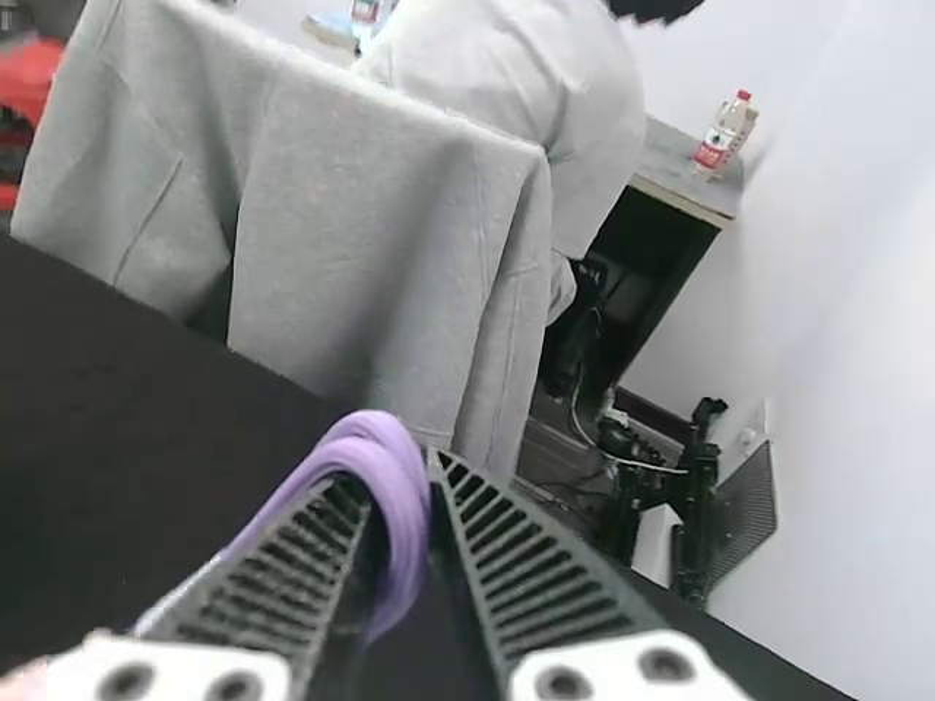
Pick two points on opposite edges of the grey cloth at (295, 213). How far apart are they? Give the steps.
True span: about 55.9 cm
Opposite edges: (49, 105), (544, 323)
Span in the image = sqrt((544 - 49)^2 + (323 - 105)^2) = 541 px
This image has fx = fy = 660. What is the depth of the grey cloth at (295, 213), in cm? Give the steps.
Depth = focal length * true span / span in the image = 660 * 55.9 / 541 = 68.2 cm
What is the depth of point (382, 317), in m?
0.736
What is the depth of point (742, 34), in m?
1.764
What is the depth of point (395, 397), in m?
0.747
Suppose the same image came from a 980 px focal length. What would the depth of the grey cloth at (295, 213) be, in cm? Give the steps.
Depth = focal length * true span / span in the image = 980 * 55.9 / 541 = 101.3 cm
